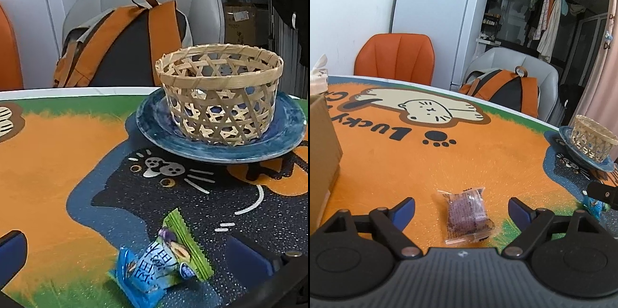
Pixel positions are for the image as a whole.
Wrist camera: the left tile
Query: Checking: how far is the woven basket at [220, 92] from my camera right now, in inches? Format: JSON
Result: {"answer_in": 9.1}
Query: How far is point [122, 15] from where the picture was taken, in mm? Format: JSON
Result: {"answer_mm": 719}
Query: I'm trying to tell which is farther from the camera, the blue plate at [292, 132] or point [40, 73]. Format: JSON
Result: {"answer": "point [40, 73]"}
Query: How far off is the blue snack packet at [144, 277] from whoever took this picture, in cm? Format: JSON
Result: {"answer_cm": 16.7}
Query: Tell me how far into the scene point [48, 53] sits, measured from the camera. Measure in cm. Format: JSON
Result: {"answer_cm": 104.3}
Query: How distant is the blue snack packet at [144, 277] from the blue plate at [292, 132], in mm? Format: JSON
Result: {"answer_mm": 179}
